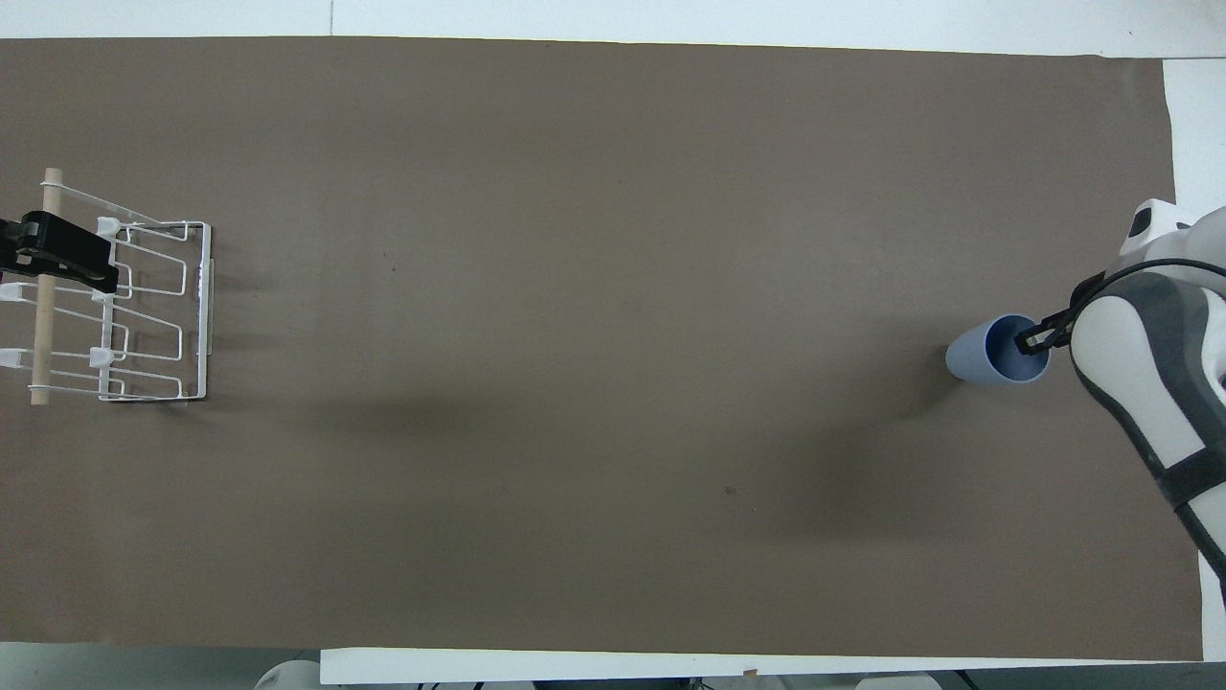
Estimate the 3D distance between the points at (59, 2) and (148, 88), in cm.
18.3
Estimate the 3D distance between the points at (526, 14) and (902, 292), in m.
0.628
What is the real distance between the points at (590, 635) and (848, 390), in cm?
45.3
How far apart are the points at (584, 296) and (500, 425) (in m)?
0.200
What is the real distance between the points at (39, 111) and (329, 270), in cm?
46.3
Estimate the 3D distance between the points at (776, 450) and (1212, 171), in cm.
70.4
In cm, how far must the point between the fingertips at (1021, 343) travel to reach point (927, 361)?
10.8
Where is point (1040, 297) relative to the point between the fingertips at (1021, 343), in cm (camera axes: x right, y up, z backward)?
7.3, 6.1, -7.7
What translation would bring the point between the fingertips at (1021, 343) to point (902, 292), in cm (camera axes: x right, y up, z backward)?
-10.8, 6.7, -7.7
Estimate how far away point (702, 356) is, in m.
0.850
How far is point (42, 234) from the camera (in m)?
0.437
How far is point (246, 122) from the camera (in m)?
0.878
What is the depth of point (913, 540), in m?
0.835
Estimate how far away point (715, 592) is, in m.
0.826
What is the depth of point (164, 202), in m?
0.869
